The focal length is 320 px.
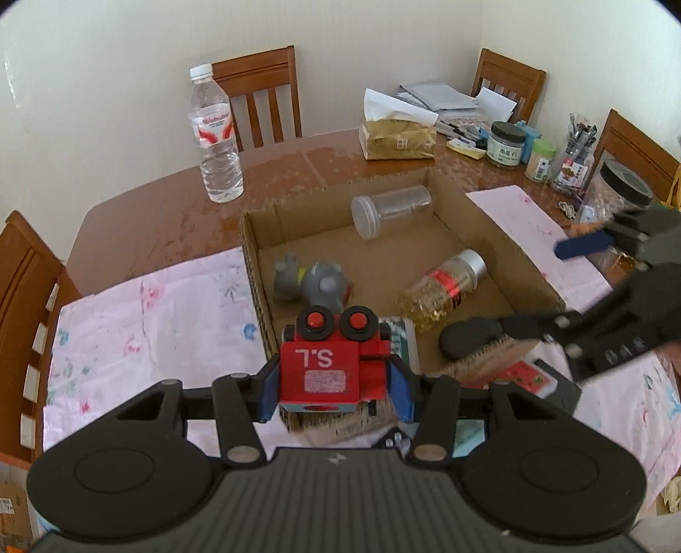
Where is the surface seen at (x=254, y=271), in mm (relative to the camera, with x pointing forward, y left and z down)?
(289, 76, -13)

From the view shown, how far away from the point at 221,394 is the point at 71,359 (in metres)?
0.36

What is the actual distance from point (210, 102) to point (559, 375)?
53.0 cm

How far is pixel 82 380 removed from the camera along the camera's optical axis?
0.877ft

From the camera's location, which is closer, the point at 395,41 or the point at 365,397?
the point at 365,397

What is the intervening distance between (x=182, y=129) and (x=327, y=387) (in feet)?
4.03

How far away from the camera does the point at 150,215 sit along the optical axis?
1.525 ft

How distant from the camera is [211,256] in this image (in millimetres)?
380

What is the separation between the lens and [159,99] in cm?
87.4

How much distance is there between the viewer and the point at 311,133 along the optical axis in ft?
4.01

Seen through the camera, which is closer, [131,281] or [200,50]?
[131,281]

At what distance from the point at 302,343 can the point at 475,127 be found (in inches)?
26.78

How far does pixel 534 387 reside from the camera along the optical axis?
228 mm

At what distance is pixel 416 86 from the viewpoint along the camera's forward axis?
115.6 centimetres

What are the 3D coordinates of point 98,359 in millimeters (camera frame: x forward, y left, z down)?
(287, 278, 86)

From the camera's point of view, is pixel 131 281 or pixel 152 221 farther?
pixel 152 221

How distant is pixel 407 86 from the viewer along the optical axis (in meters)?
1.17

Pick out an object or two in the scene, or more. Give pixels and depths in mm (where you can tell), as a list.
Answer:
- brush (468, 337): 265 mm
- pink cloth (149, 314): 327 mm
- cardboard box (251, 255): 304 mm
- water bottle (217, 136)
